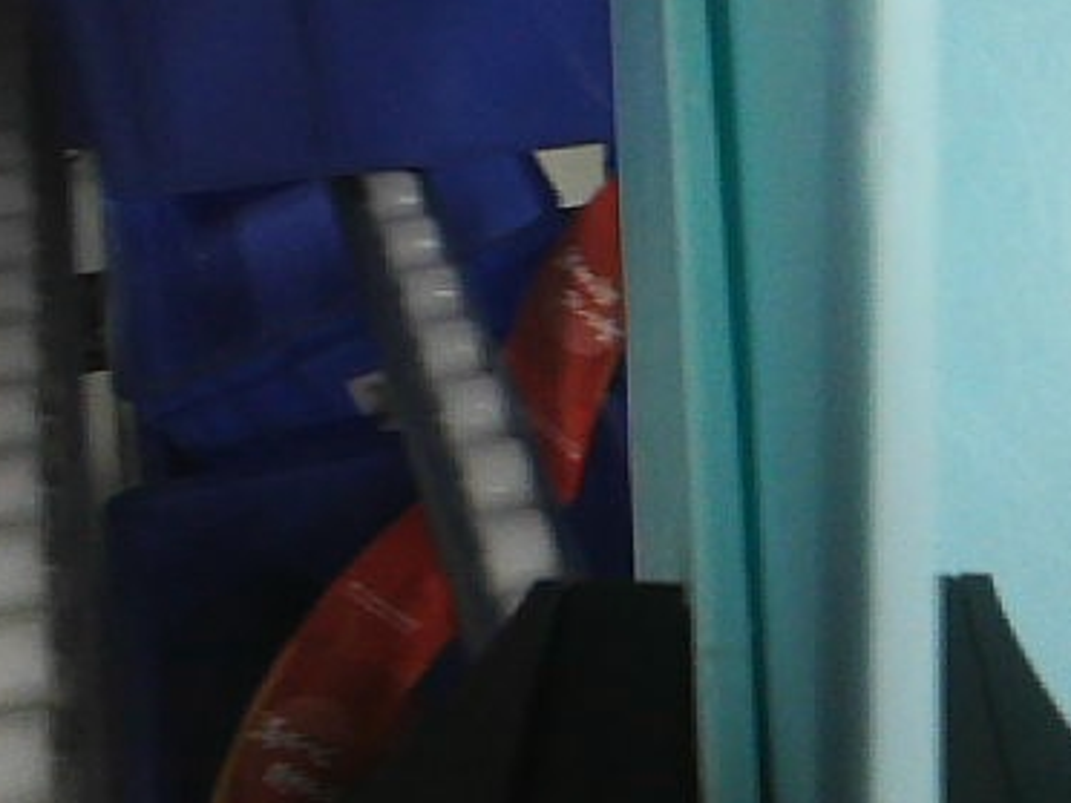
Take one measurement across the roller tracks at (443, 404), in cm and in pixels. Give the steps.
Actual span: about 4.5 cm
Edges: (395, 420), (510, 382)
Span in the image = sqrt((510 - 395)^2 + (420 - 382)^2) = 121 px
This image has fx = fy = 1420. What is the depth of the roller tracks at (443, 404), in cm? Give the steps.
Distance = focal length * actual span / span in the image = 1420 * 4.5 / 121 = 52.8 cm
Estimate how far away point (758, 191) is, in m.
0.102
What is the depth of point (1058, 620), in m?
0.183
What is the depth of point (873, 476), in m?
0.080
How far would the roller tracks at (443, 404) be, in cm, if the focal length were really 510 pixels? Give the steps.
Distance = focal length * actual span / span in the image = 510 * 4.5 / 121 = 19.0 cm
